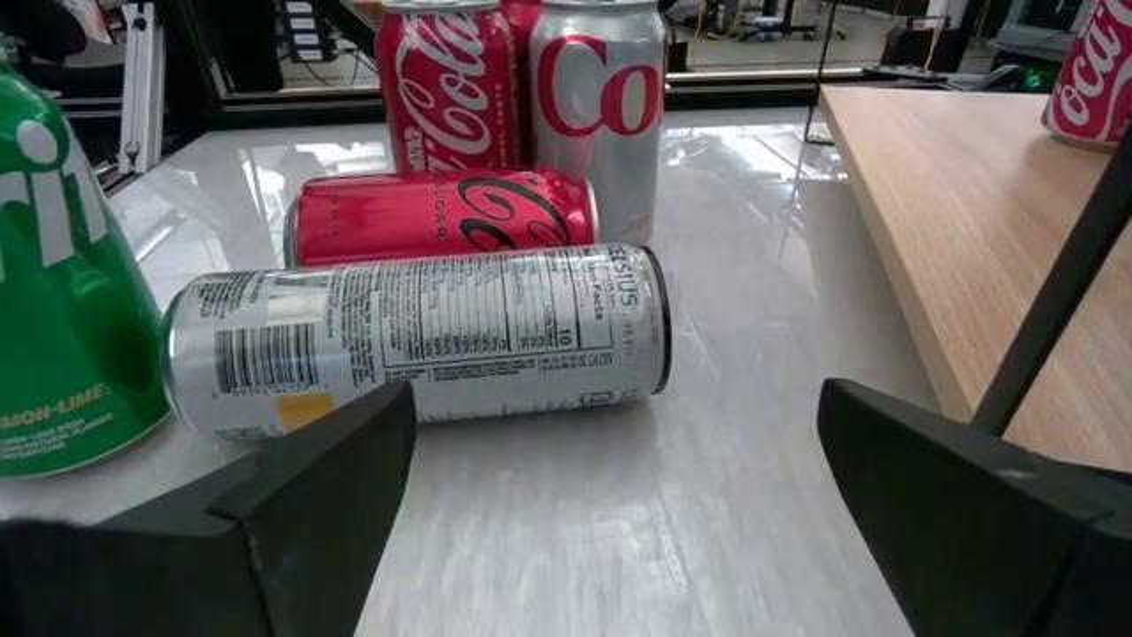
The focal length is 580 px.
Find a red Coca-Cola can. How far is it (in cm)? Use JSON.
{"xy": [367, 218], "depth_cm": 22.2}
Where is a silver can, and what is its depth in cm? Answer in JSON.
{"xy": [517, 333], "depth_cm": 17.9}
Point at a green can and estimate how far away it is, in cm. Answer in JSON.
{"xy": [84, 406], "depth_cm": 17.8}
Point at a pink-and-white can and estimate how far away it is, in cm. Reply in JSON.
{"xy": [1086, 115], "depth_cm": 30.5}
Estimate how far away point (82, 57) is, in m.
1.910
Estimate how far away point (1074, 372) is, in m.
0.158
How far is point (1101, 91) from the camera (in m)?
0.297
